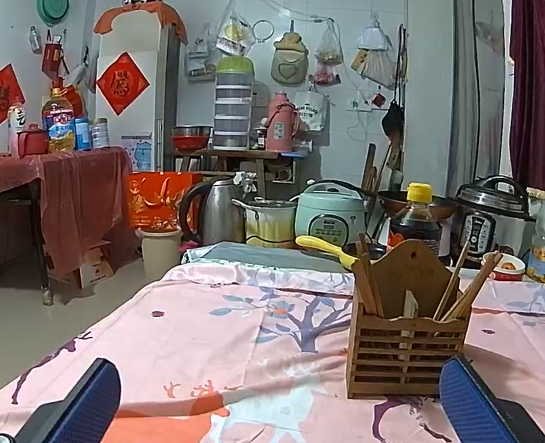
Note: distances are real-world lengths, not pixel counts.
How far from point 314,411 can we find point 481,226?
857 millimetres

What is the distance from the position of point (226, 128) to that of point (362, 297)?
2135 mm

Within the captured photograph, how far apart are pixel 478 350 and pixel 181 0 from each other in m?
3.04

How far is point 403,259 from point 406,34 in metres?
2.45

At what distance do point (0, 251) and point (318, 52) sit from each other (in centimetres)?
253.9

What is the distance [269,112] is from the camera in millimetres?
2412

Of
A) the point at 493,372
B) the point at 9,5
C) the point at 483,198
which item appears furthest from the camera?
the point at 9,5

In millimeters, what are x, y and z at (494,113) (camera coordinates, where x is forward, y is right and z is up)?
(2267, 1452, 737)

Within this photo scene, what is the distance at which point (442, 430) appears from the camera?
0.39 metres

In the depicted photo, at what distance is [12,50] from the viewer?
221.8 cm

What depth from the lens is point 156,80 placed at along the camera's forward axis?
2487 millimetres

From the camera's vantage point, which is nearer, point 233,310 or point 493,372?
point 493,372

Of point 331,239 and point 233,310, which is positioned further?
point 331,239

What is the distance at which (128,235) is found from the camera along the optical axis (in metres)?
2.41

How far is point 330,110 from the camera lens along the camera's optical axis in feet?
8.72

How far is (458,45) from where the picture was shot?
2.23 meters

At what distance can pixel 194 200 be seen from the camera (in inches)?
54.64

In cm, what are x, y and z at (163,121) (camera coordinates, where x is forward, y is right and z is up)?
(262.8, -75.0, 70.0)

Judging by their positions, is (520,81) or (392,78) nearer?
(520,81)

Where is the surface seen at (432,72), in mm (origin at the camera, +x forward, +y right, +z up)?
(2298, 1024, 976)

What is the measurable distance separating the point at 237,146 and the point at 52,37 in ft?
6.09

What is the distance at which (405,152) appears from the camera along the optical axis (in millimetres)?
2447

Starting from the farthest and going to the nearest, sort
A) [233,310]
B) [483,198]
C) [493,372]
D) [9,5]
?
1. [9,5]
2. [483,198]
3. [233,310]
4. [493,372]
